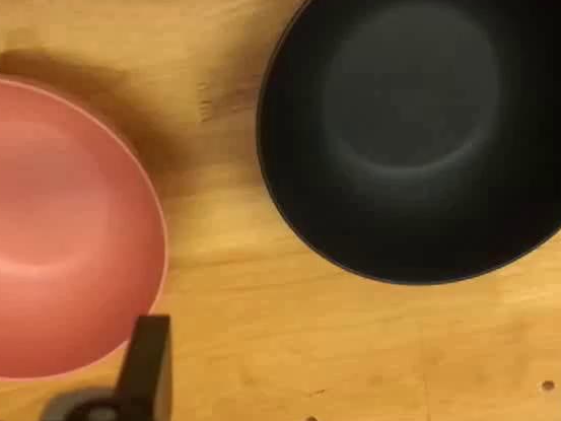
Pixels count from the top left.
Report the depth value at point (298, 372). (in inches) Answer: roughly 19.2 in
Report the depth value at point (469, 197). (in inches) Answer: roughly 16.5 in
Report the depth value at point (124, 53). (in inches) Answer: roughly 15.6 in
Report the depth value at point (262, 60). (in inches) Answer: roughly 15.8 in
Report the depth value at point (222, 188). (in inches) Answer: roughly 16.9 in
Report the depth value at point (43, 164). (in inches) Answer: roughly 16.4 in
